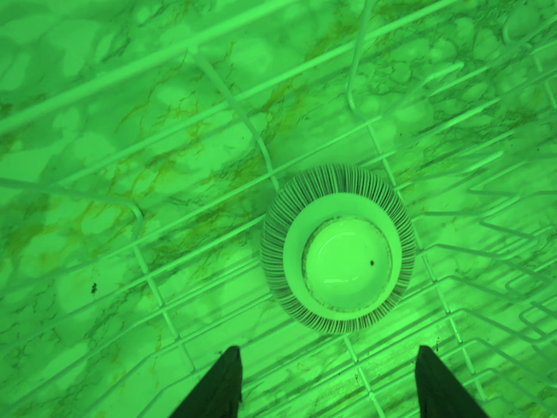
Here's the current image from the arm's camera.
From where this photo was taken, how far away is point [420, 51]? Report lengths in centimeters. 21.4 centimetres
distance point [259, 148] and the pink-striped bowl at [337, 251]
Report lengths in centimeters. 12.0 centimetres
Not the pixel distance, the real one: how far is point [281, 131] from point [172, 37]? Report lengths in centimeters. 11.1 centimetres
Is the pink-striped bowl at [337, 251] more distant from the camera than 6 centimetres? yes
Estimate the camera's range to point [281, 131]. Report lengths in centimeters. 23.0 centimetres
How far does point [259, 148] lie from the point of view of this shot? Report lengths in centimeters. 23.3 centimetres
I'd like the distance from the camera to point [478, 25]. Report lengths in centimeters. 20.8 centimetres
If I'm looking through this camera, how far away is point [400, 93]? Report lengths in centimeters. 21.8 centimetres
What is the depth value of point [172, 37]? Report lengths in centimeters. 23.7 centimetres
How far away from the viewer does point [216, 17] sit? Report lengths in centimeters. 23.2 centimetres
